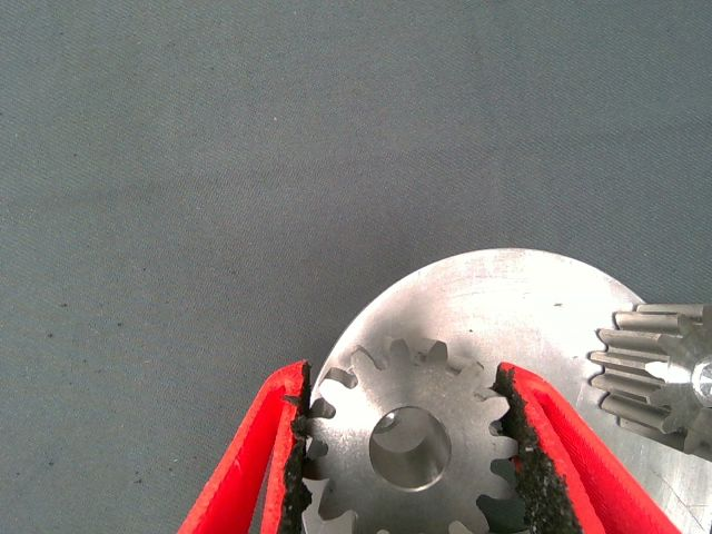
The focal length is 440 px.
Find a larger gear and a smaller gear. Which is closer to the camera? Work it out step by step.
Larger gear: at (412, 477), depth: about 8.1 cm
Smaller gear: at (656, 361), depth: about 12.3 cm
Comparison: 8.1 < 12.3
Closer: larger gear
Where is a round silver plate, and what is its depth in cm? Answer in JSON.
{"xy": [527, 308], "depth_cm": 14.4}
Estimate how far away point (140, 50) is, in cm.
14.5
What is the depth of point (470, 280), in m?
0.143
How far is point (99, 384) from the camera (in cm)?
13.6
